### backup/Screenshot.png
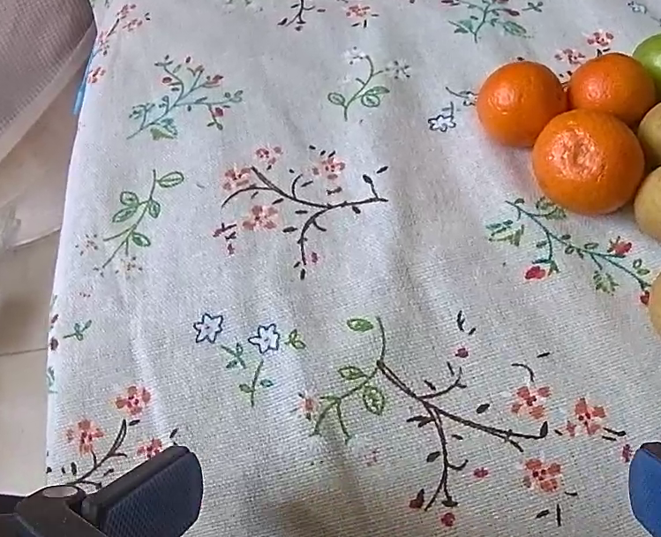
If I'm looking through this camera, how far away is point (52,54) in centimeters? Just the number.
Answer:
52.6
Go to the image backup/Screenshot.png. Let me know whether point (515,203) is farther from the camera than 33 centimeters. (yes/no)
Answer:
No
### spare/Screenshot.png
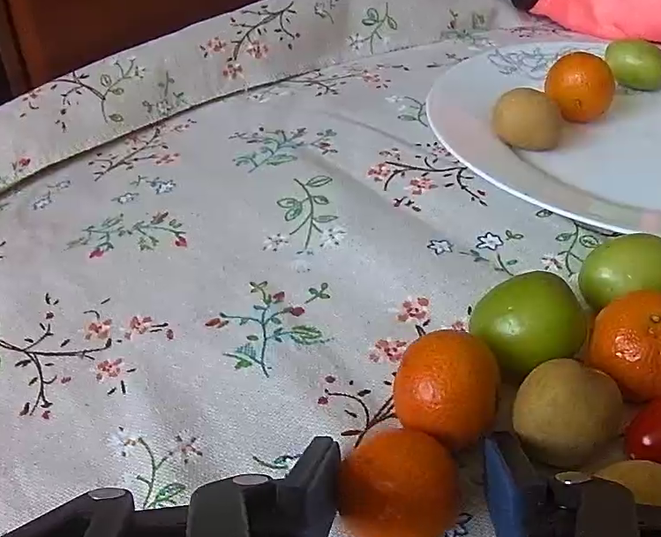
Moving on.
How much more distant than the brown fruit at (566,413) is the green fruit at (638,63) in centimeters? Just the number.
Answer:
15.9
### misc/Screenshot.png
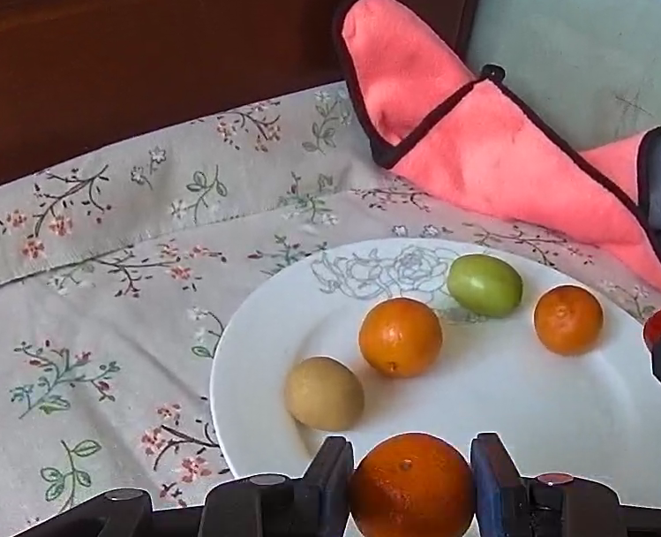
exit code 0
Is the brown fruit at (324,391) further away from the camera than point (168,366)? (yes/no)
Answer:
No
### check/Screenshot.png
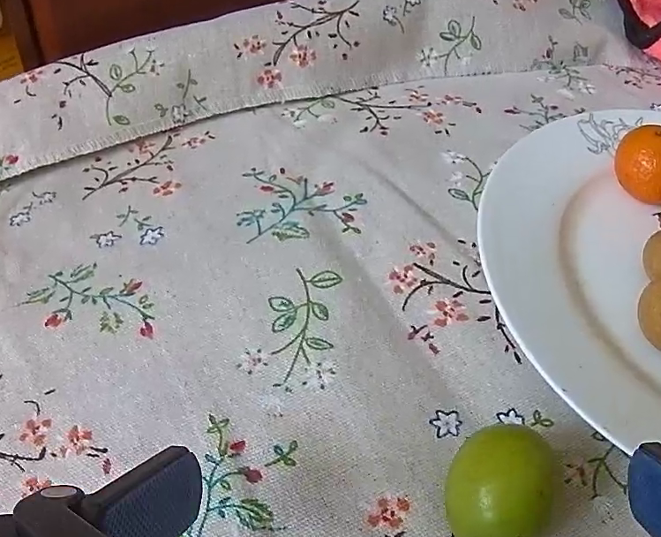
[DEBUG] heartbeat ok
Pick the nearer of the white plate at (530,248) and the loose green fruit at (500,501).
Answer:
loose green fruit
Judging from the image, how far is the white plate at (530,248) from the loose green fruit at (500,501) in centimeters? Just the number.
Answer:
9.8
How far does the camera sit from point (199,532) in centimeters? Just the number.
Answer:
16.3
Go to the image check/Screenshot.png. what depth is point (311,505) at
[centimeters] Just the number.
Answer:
16.9
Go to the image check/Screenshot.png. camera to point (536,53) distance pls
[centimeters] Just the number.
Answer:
32.8
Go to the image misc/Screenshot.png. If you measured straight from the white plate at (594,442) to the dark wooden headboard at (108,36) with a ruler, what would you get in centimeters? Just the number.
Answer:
30.1
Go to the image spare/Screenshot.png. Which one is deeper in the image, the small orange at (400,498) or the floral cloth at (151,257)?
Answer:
floral cloth
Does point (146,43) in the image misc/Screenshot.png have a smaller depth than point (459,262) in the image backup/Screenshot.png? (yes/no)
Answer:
No
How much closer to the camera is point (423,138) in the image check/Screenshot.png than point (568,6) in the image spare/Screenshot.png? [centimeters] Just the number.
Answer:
13.4
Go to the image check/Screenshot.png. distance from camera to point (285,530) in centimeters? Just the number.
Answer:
16.4
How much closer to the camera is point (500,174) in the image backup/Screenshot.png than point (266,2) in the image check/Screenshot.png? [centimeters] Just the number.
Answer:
10.4
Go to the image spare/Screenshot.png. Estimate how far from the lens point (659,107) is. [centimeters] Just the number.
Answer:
30.5
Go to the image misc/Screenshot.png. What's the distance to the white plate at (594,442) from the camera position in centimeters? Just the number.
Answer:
24.5
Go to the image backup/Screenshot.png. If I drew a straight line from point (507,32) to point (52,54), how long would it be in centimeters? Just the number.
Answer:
43.3
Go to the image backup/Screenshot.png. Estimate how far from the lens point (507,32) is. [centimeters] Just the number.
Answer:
24.9
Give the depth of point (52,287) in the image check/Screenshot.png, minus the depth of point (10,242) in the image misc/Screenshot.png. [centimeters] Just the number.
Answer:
-7.1
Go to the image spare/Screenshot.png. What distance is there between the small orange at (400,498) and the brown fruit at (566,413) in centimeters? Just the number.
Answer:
4.8
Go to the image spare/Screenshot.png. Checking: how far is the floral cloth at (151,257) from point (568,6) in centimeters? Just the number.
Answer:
33.5
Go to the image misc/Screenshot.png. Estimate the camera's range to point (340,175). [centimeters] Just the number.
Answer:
39.7
